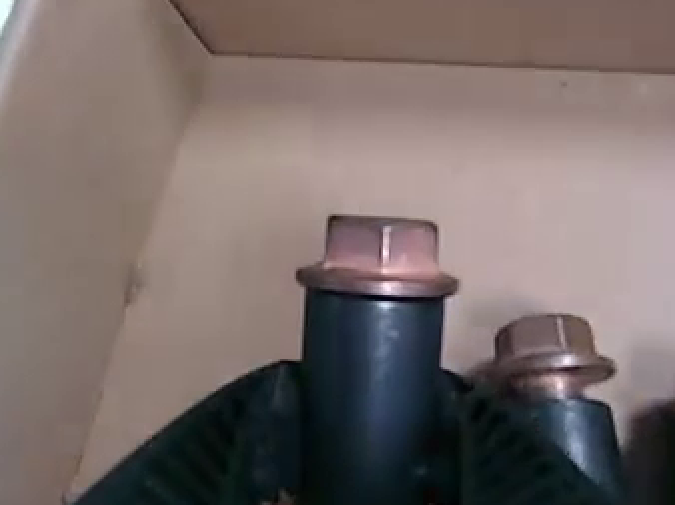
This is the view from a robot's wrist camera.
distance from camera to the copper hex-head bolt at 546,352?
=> 0.141m
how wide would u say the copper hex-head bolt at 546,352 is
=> 0.019m
